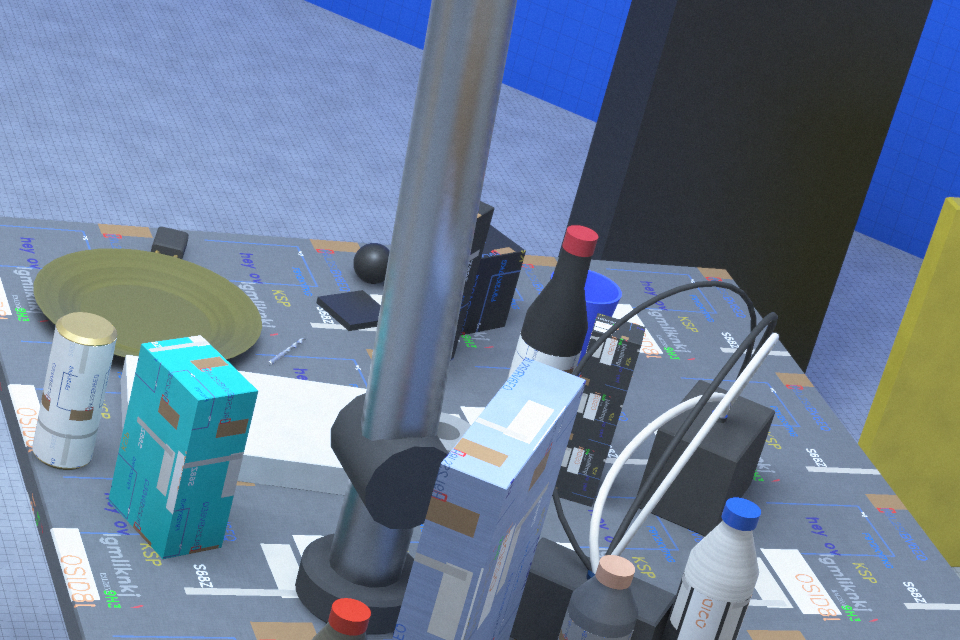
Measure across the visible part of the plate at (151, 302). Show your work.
Real span ≈ 22.2 cm
Edge pixels: (36, 300), (255, 305)
Span in pixels = √((255 - 36)² + (305 - 300)²) = 219 px
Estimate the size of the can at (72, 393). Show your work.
Real span ≈ 14.1 cm
Edge pixels: (58, 468), (89, 313)
Span in pixels = √((89 - 58)² + (468 - 313)²) = 158 px
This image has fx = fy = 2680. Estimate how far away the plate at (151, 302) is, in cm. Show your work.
Distance = focal length · real span / span in pixels = 2680 · 22.2 / 219 = 271.7 cm
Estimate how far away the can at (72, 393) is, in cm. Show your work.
Distance = focal length · real span / span in pixels = 2680 · 14.1 / 158 = 239.2 cm
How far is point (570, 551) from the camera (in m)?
2.295
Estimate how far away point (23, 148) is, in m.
4.421
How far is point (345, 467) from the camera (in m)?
2.210
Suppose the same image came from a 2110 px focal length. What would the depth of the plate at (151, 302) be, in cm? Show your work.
Distance = focal length · real span / span in pixels = 2110 · 22.2 / 219 = 213.9 cm
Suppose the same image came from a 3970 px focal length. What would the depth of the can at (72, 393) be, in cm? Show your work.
Distance = focal length · real span / span in pixels = 3970 · 14.1 / 158 = 354.3 cm
